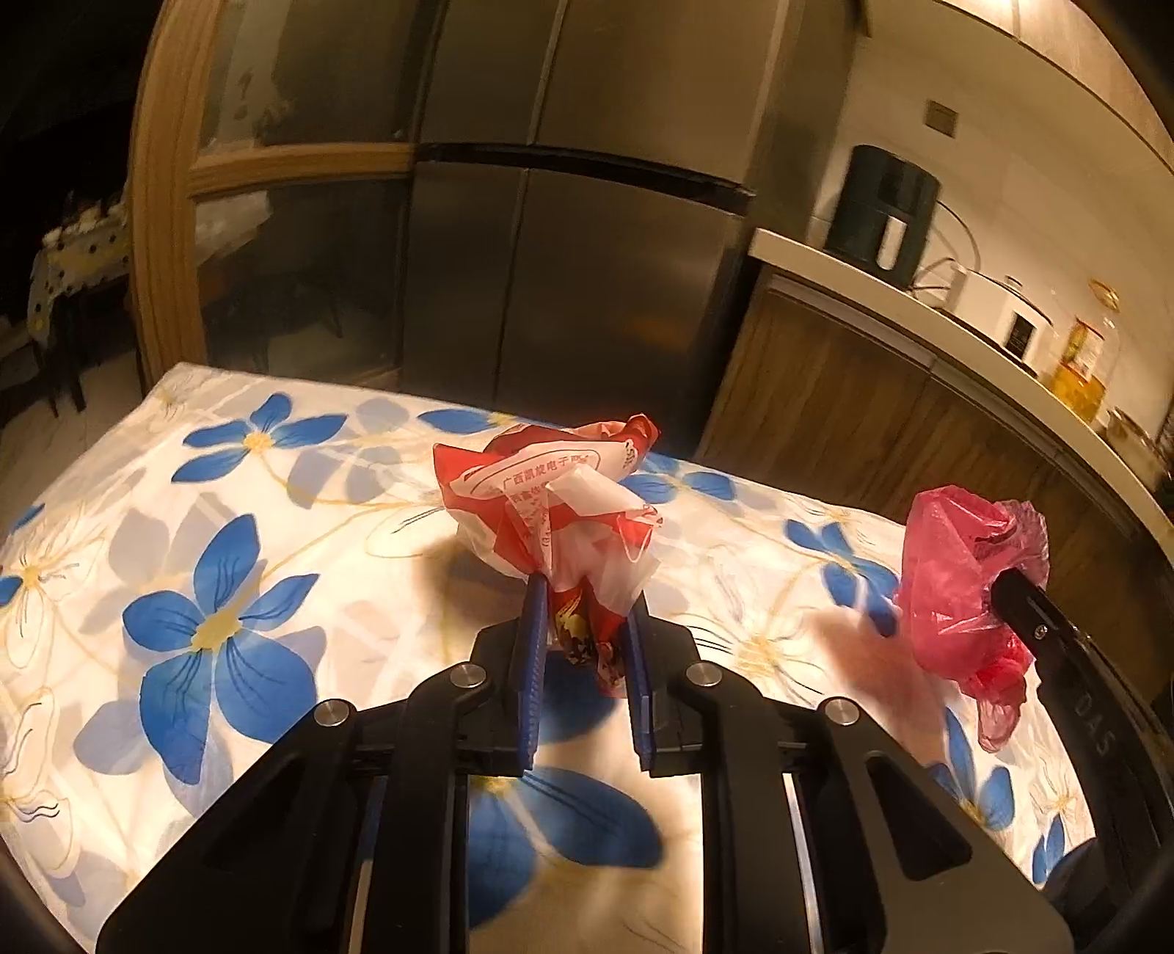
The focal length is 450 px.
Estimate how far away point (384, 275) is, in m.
0.976
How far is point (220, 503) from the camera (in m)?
0.165
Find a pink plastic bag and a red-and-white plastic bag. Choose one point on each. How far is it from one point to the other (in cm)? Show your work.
Pink plastic bag: at (960, 538), depth ~ 12.7 cm
Red-and-white plastic bag: at (540, 501), depth ~ 11.5 cm
Difference across the image ~ 15.4 cm
Depth difference = 12.7 - 11.5 = 1.2 cm
Total distance = sqrt(difference across the image**2 + depth difference**2) = sqrt(15.4**2 + 1.2**2) = 15.4 cm
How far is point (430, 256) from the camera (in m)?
0.836
